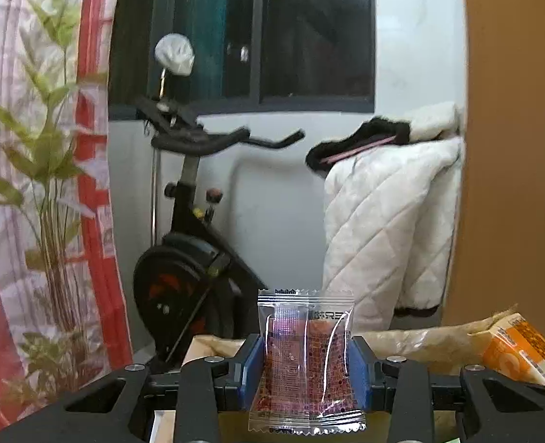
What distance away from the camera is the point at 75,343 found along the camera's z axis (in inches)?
31.97

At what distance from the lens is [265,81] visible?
4.329 feet

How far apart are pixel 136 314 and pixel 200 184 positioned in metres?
0.56

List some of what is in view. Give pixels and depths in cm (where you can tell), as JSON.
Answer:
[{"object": "white quilted blanket", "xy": [384, 231], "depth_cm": 67.0}, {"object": "clear packet", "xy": [307, 361]}]

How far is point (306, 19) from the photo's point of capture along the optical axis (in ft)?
3.96

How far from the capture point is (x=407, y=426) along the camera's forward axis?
0.06 meters

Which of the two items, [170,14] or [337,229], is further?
[170,14]

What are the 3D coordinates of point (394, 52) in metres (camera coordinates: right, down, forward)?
(0.372, -0.550, 1.015)

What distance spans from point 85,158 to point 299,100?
75.6cm

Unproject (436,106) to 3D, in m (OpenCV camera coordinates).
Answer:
(0.372, -0.275, 0.744)

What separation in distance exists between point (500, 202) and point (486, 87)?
0.604ft

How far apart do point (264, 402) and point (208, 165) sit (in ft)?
4.12

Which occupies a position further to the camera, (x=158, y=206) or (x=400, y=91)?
(x=158, y=206)

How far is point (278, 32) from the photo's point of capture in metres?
1.27

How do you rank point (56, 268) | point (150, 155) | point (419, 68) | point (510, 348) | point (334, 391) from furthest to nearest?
point (150, 155) → point (419, 68) → point (56, 268) → point (510, 348) → point (334, 391)

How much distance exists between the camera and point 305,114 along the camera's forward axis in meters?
1.17

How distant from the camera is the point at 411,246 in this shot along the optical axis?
2.288ft

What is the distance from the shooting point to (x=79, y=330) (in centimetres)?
82.5
